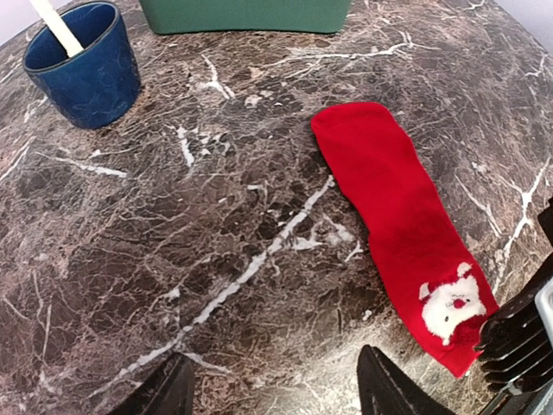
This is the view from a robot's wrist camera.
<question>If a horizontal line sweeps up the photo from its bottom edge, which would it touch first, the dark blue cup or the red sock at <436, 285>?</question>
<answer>the red sock</answer>
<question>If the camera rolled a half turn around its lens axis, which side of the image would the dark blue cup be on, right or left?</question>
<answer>right</answer>
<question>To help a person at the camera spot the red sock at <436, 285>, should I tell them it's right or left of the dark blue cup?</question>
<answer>right</answer>
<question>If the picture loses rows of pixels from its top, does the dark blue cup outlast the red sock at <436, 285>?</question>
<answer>no</answer>
